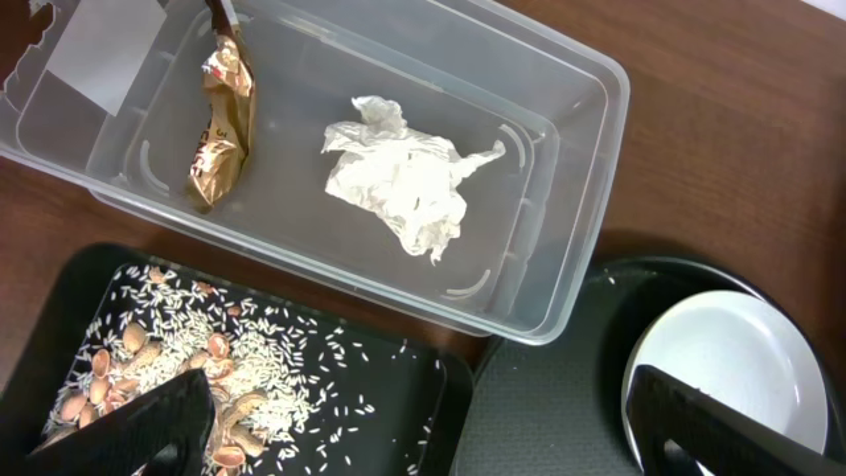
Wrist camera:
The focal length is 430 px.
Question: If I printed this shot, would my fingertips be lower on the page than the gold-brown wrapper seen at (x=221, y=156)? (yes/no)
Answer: Yes.

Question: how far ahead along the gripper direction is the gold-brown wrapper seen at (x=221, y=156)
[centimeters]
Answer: Looks like 21.3 cm.

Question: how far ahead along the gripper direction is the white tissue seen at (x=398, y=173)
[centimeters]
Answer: Looks like 21.6 cm.

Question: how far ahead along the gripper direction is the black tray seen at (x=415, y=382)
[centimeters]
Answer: Looks like 17.5 cm.

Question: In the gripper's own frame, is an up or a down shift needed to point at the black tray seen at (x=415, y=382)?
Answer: It's down.

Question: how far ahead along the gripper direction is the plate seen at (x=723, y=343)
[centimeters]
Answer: Looks like 22.5 cm.

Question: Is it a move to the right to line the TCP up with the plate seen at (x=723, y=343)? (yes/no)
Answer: yes

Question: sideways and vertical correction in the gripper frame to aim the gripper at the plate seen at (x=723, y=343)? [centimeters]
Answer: It's 26.3 cm right and 17.4 cm down in the gripper's frame.

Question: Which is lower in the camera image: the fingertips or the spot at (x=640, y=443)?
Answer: The spot at (x=640, y=443) is lower in the camera image.

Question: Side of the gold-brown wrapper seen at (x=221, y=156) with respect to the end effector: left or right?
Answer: Left for the gold-brown wrapper seen at (x=221, y=156).

